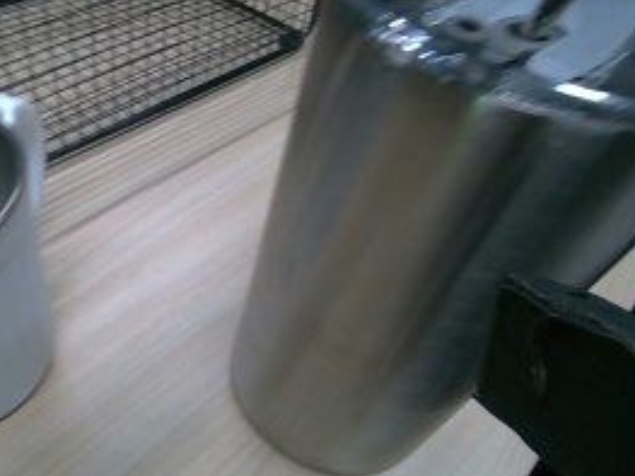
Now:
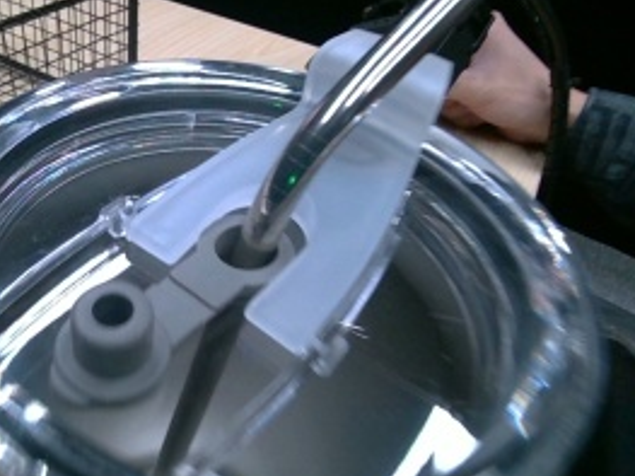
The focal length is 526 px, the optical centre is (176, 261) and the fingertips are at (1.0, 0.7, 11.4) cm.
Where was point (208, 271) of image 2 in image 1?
[503, 38]
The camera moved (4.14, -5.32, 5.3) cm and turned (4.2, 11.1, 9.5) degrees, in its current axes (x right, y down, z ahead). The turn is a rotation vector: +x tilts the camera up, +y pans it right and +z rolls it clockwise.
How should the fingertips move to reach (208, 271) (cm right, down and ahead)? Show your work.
Same point in image 1: (503, 38)
Lens distortion: small
Without the rotation = (503, 38) rotated by (-4.2, -11.1, -9.5) degrees = (337, 62)
Disparity in y = 62 - 271 = -209 px
Pixels from centre = 62 - 261 = -199 px
Depth = (focal length × move down - pixels from centre × move ahead) / disparity = (526 × (-5.32) - (-199) × 5.3) / (-209) = (-2798.32 - (-1054.7)) / (-209) = -1743.62 / (-209) = 8.3 cm
Right of the camera = (x - centre x) × depth / focal length = (208 - 176) × 8.3 / 526 = 0.5 cm
Down from the camera = (y - centre y) × depth / focal length = (271 - 261) × 8.3 / 526 = 0.2 cm
From the fingertips = (right, down, depth) - fingertips = (0.5, 0.2, 8.3) - (1.0, 0.7, 11.4) = (-0.5, -0.5, -3.1) cm
Between the fingers? maybe
